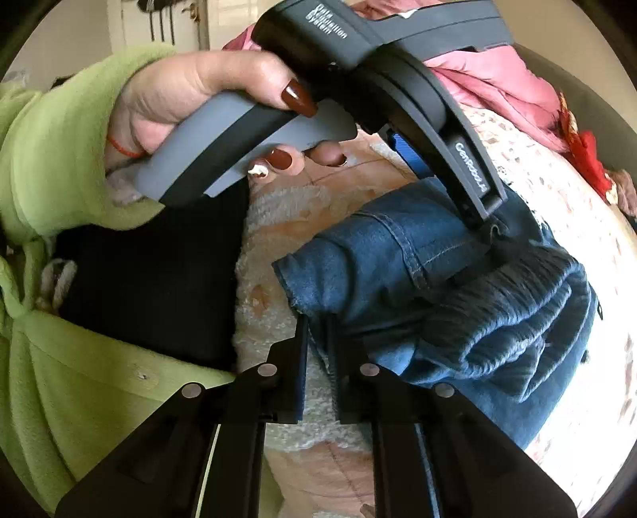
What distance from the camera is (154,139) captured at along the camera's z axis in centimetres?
9.3

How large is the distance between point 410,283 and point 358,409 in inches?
3.04

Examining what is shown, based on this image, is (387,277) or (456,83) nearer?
(387,277)

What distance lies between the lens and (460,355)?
0.091 m

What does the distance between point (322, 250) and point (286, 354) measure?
0.192ft

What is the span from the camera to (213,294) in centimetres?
17.9

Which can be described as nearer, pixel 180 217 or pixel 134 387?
pixel 134 387

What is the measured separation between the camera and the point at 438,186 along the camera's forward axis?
0.143m

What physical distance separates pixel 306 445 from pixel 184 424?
9.4 centimetres

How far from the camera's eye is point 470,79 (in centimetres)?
40.5

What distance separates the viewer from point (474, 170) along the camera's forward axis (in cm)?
8.3

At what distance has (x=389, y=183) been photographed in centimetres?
19.6

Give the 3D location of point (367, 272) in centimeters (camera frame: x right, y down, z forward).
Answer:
(2.7, 0.5, 12.4)

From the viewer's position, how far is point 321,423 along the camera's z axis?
0.379 ft

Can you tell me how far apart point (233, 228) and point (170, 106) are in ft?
0.447

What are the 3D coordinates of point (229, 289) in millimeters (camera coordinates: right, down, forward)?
(-72, 23, 193)

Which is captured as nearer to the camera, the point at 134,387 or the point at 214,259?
the point at 134,387

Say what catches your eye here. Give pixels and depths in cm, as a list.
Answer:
- pants (398, 255): 12.5 cm
